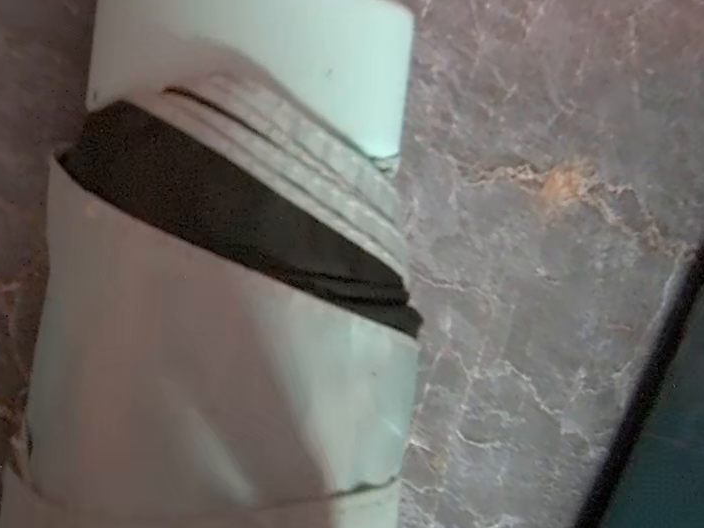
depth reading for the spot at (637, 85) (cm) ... 20.6
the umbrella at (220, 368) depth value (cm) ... 8.6
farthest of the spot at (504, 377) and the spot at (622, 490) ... spot at (622, 490)
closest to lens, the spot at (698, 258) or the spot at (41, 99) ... spot at (41, 99)
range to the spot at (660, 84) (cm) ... 21.3
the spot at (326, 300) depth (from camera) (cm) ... 9.4
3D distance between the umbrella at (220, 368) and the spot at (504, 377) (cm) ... 11.6
